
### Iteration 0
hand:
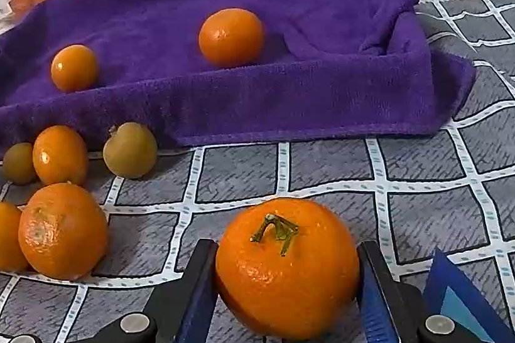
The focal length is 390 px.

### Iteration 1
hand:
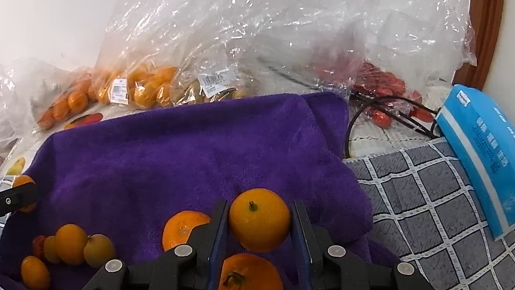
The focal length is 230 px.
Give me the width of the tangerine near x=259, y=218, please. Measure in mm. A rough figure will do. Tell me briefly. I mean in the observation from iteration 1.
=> Just about 28 mm.
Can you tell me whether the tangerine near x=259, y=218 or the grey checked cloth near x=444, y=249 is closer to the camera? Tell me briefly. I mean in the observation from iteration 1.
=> The tangerine, it seems.
